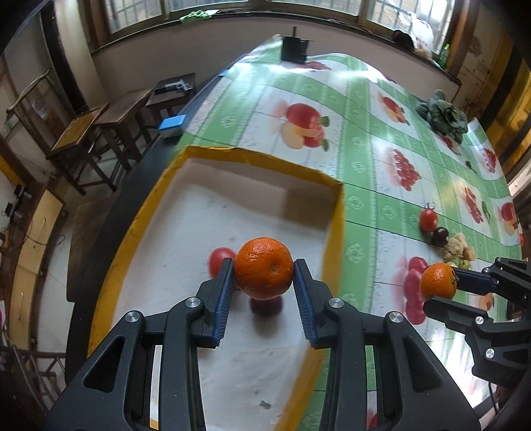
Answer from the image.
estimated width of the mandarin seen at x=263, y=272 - 3.3 cm
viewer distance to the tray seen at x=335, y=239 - 18.3 cm
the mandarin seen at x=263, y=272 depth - 10.3 cm
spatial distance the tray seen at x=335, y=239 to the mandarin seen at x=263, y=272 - 10.5 cm
